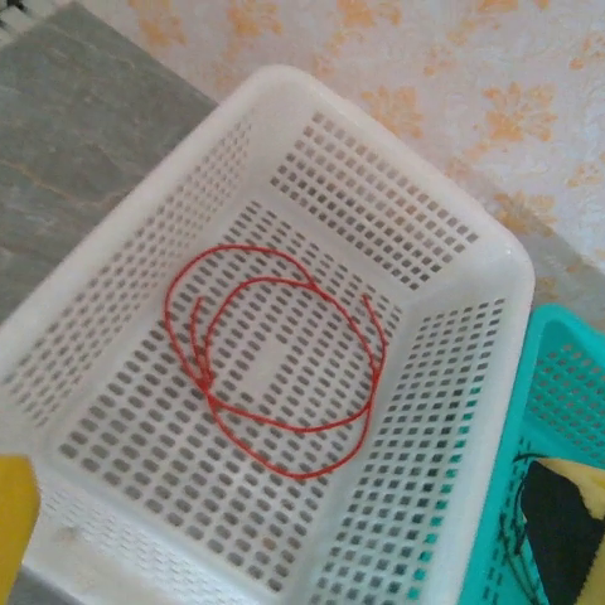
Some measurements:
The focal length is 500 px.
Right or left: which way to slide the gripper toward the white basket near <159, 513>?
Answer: Left, judging by the image.
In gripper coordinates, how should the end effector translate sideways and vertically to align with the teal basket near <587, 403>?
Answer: Move 26.6 cm right and 18.8 cm down.
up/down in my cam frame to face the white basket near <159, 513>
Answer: Down in the wrist-cam view.
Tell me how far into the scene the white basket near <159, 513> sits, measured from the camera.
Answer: About 31.1 cm from the camera.
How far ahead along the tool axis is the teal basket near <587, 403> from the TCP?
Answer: 27.5 cm from the fingertips.
